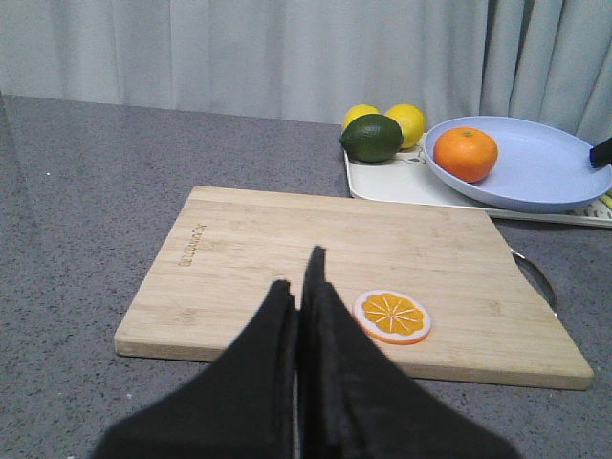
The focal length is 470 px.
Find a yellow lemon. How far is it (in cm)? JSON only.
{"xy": [408, 115], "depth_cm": 70.3}
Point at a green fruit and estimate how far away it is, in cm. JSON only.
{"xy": [370, 139], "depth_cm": 63.6}
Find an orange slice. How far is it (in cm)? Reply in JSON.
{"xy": [389, 316], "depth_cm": 35.2}
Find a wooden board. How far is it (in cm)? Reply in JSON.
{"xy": [234, 241], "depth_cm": 43.3}
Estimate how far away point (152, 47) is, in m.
0.77
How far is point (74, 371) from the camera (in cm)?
30.9
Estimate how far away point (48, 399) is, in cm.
28.9
